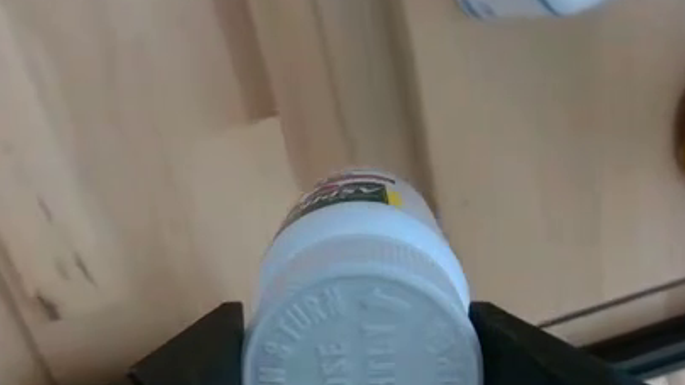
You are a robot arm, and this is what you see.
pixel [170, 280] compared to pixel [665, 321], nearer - Pixel [170, 280]
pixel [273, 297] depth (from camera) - 9.1 cm
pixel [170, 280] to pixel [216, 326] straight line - 17.4 cm
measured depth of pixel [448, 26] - 20.3 cm
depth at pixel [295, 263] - 9.7 cm
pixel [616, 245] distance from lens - 24.5 cm
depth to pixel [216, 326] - 8.9 cm
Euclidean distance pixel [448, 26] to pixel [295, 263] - 13.6 cm
